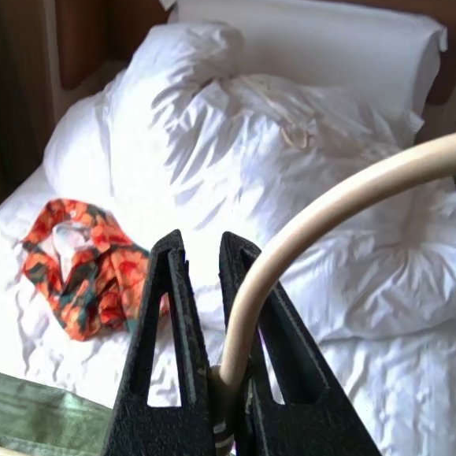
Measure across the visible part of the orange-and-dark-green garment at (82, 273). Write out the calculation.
Real size ≈ 22.6 cm
Edges: (50, 305), (124, 233)
Size in pixels = √((124 − 50)² + (305 − 233)²) = 103 px
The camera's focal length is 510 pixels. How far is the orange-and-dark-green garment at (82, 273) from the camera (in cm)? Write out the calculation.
Distance from the camera = focal length × real size / size in pixels = 510 × 22.6 / 103 = 111.9 cm
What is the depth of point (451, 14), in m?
1.287
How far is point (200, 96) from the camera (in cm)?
104.5
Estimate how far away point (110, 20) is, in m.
1.625
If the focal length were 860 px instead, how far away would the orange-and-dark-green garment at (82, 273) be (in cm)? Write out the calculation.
Distance from the camera = focal length × real size / size in pixels = 860 × 22.6 / 103 = 188.7 cm
